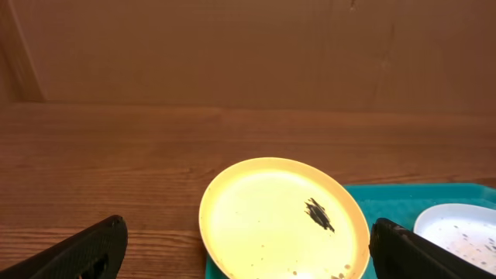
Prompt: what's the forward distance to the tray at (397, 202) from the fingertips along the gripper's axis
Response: 20 centimeters

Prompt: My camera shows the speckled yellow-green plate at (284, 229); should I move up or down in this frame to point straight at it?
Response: Down

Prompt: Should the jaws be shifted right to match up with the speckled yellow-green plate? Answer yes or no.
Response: Yes

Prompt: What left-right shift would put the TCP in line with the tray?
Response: Right 20 centimeters

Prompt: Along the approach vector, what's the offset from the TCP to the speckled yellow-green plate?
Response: 14 centimeters

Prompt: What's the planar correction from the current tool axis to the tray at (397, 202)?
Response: Right 20 centimeters, down 16 centimeters

